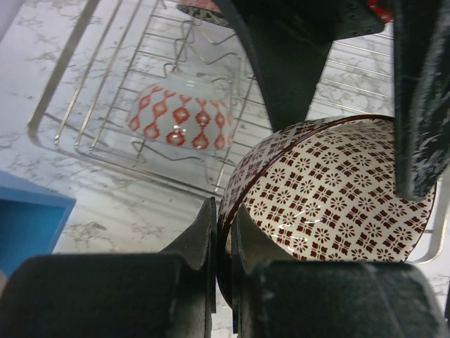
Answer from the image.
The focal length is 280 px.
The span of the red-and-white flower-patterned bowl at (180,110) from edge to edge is 98 mm.
